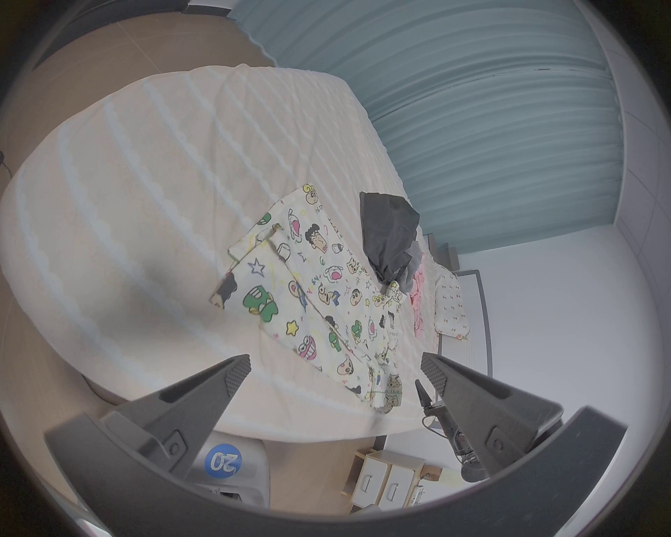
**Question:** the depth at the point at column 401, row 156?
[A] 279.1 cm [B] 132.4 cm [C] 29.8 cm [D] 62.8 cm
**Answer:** [B] 132.4 cm

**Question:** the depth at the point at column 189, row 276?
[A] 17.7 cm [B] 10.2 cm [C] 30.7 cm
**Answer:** [A] 17.7 cm

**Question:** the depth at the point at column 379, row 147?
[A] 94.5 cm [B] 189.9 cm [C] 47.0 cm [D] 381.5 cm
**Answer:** [A] 94.5 cm

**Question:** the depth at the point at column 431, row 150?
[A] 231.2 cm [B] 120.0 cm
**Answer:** [B] 120.0 cm

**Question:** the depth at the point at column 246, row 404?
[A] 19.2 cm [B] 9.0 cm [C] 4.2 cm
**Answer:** [A] 19.2 cm

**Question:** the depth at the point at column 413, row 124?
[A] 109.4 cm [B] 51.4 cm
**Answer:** [A] 109.4 cm

